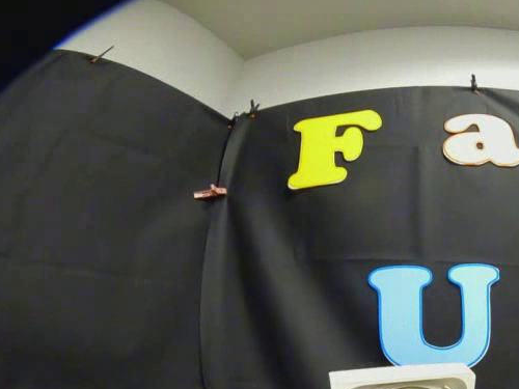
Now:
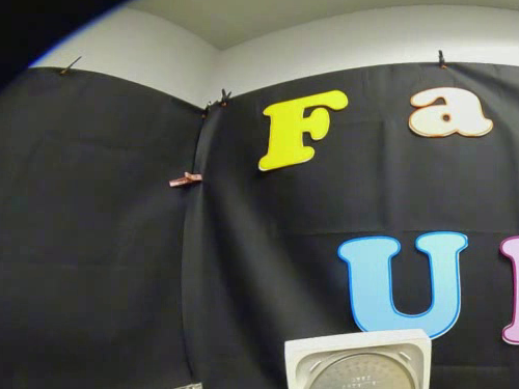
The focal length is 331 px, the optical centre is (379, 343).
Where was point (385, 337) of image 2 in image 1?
[431, 371]
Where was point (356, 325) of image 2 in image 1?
[384, 355]
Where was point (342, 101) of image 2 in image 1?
[375, 121]
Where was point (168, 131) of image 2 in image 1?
[195, 138]
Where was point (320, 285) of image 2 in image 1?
[347, 312]
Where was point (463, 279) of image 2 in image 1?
[493, 312]
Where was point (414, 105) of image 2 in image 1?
[448, 131]
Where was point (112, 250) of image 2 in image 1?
[132, 261]
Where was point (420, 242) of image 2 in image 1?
[453, 273]
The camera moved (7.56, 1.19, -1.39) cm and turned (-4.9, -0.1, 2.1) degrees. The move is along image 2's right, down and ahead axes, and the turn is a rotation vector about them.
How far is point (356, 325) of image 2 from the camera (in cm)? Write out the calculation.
Match in image 1: (384, 355)
Lens distortion: small
Corrected for the turn = (384, 355) rotated by (4.9, 0.1, -2.1) degrees = (384, 326)
Disparity in x = 384 − 356 = 28 px
Pixels from centre = 384 − 379 = 5 px
Depth = (focal length × move right − pixels from centre × move ahead) ÷ disparity = (331 × 7.56 − 5 × (-1.39)) ÷ 28 = (2502.36 − (-6.95)) ÷ 28 = 2509.31 ÷ 28 = 89.6 cm
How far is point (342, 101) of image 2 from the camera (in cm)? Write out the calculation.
Match in image 1: (375, 121)
Lens distortion: too large to triangulate
Depth by eye ≈ 75.4 cm
